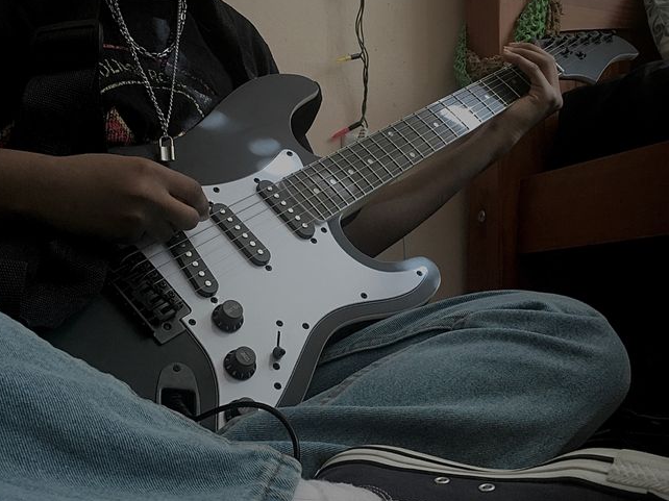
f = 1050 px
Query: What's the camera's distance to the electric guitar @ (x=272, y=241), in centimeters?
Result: 136.2 cm
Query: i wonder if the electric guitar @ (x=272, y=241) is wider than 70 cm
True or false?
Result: false
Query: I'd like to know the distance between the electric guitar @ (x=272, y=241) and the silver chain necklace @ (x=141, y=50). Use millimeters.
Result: 336 mm
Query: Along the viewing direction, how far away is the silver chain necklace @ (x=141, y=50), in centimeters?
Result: 144.8 cm
